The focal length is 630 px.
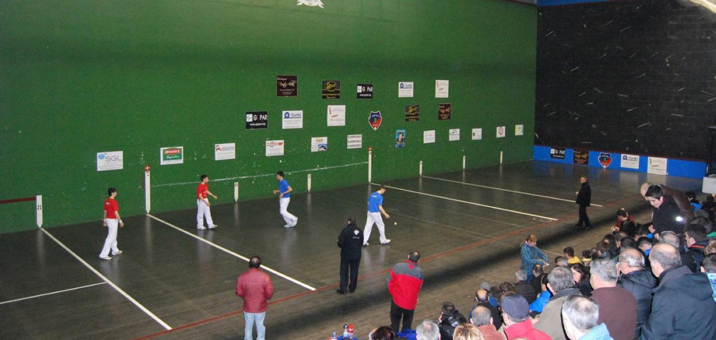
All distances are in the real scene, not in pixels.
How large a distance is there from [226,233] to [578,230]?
347 inches

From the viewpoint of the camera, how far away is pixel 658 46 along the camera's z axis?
25281 millimetres

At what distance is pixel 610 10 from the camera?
2664 centimetres

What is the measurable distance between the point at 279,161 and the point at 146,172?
14.5 ft

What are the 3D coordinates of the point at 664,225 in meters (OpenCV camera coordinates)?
(4.82, 0.88, 9.92)

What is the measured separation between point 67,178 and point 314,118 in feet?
26.3

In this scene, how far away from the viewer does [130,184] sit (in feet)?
56.5

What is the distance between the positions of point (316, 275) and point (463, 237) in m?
4.55

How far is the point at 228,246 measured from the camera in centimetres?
1431

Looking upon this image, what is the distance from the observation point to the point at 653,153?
1023 inches

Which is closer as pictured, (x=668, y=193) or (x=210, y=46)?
(x=668, y=193)

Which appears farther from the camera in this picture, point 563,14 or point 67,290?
point 563,14

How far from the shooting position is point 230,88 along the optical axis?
18.9 meters

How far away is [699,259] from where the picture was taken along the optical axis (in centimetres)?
765

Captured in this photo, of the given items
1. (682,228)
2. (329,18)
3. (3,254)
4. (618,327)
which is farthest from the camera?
(329,18)

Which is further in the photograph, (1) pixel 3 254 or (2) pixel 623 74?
(2) pixel 623 74

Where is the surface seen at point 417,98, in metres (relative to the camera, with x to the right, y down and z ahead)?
(2.31, -2.76, 24.33)

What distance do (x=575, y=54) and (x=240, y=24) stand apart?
52.6ft

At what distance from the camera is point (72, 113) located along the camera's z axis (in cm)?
1603

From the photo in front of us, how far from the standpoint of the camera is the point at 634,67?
85.6ft

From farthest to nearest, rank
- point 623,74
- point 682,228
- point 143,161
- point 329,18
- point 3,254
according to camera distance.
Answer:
point 623,74 > point 329,18 > point 143,161 > point 3,254 > point 682,228

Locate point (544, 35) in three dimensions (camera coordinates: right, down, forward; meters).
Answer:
(8.60, -6.20, 29.05)

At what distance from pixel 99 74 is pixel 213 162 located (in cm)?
413
